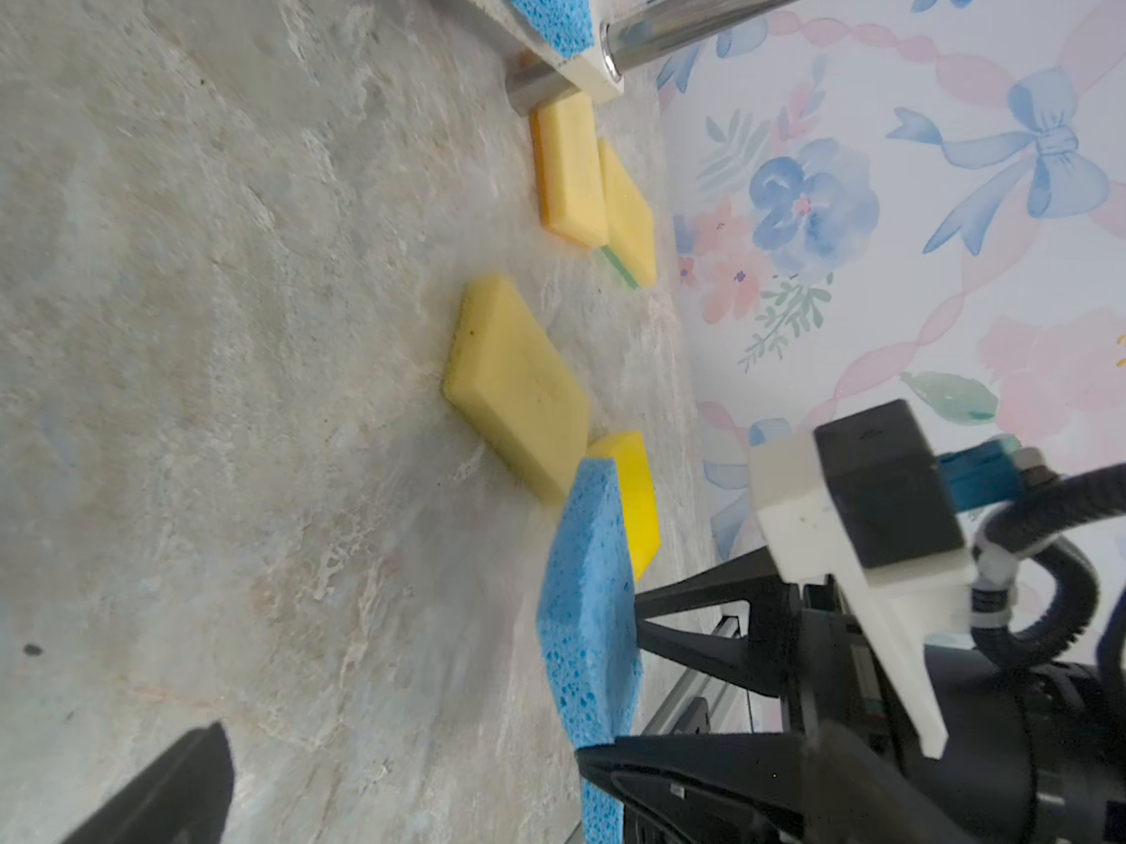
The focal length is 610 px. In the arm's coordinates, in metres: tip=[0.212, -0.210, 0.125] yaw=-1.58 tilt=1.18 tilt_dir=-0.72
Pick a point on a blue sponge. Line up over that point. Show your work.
Blue sponge: at (587, 628)
Going straight down, the gripper lands at: (115, 711)
Gap right in the image ≈ 0.084 m
Gap up in the image ≈ 0.017 m
Image right, in the arm's axes = (cos(yaw), sin(yaw)) = (cos(-1.58), sin(-1.58)) = (-0.009, -1.000)
Image up, in the arm's axes = (-sin(yaw), cos(yaw)) = (1.000, -0.009)
Move = gap right × image right + gap up × image up = 0.084 × (-0.009, -1.000) + 0.017 × (1.000, -0.009) = (0.016, -0.084) m
New position = tip + move = (0.212, -0.210) + (0.016, -0.084) = (0.228, -0.294) m
Length of the move = √(0.016² + (-0.084)²) = 0.086 m
Already lined up (within 0.02 m)? 0.086 ≥ 0.02, so no
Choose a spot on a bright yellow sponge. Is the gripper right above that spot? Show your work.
Bright yellow sponge: at (641, 496)
Going straight down, the gripper lands at: (115, 711)
Gap right in the image ≈ 0.314 m
Gap up in the image ≈ 0.095 m
Image right, in the arm's axes = (cos(yaw), sin(yaw)) = (cos(-1.58), sin(-1.58)) = (-0.009, -1.000)
Image up, in the arm's axes = (-sin(yaw), cos(yaw)) = (1.000, -0.009)
Move = gap right × image right + gap up × image up = 0.314 × (-0.009, -1.000) + 0.095 × (1.000, -0.009) = (0.092, -0.315) m
New position = tip + move = (0.212, -0.210) + (0.092, -0.315) = (0.304, -0.525) m
Length of the move = √(0.092² + (-0.315)²) = 0.328 m
Lined up (within 0.02 m)? 0.328 ≥ 0.02, so no
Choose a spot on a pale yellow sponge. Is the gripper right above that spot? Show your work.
Pale yellow sponge: at (515, 390)
Going straight down, the gripper lands at: (115, 711)
Gap right in the image ≈ 0.153 m
Gap up in the image ≈ 0.120 m
Image right, in the arm's axes = (cos(yaw), sin(yaw)) = (cos(-1.58), sin(-1.58)) = (-0.009, -1.000)
Image up, in the arm's axes = (-sin(yaw), cos(yaw)) = (1.000, -0.009)
Move = gap right × image right + gap up × image up = 0.153 × (-0.009, -1.000) + 0.120 × (1.000, -0.009) = (0.119, -0.154) m
New position = tip + move = (0.212, -0.210) + (0.119, -0.154) = (0.331, -0.364) m
Length of the move = √(0.119² + (-0.154)²) = 0.195 m
Lined up (within 0.02 m)? 0.195 ≥ 0.02, so no
